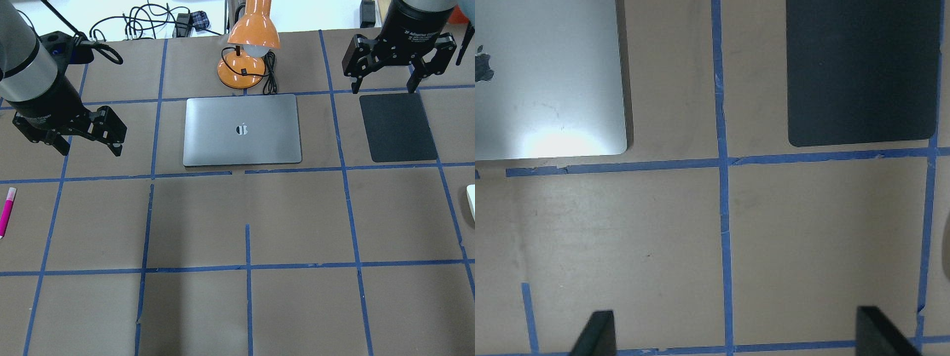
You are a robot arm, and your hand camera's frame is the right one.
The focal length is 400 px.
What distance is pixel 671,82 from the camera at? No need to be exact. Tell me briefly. Looks like 43 cm.
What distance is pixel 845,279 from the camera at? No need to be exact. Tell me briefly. Looks like 49 cm.
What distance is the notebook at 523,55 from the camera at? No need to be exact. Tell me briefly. Looks like 42 cm.
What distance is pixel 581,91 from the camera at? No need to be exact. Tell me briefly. Looks like 43 cm.
